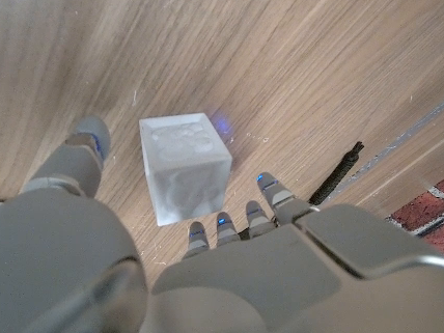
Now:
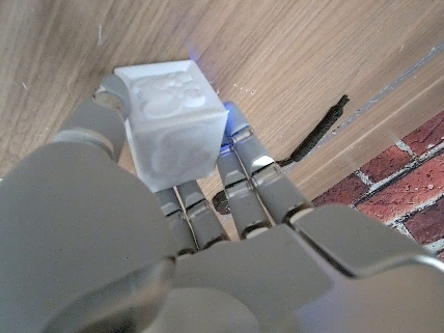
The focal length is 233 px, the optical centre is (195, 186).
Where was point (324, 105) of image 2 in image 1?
[338, 151]
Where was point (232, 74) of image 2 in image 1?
[245, 124]
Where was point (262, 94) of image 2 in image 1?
[275, 142]
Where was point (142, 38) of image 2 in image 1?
[167, 99]
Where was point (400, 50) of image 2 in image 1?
[410, 100]
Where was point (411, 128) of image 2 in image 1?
[443, 174]
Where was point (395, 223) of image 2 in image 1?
hidden
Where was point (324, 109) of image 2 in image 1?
[339, 155]
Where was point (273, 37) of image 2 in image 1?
[280, 94]
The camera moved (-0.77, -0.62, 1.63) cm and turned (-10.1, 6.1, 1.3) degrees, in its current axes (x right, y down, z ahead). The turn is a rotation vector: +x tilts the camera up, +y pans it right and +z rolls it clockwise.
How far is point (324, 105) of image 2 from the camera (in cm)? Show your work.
Same point in image 1: (338, 151)
Lens distortion: small, but non-square pixels can throw off triangulation
Depth by eye ≈ 26.1 cm
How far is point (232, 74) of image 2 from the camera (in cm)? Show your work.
Same point in image 1: (245, 124)
Lens distortion: small, but non-square pixels can throw off triangulation
Depth by eye ≈ 17.6 cm
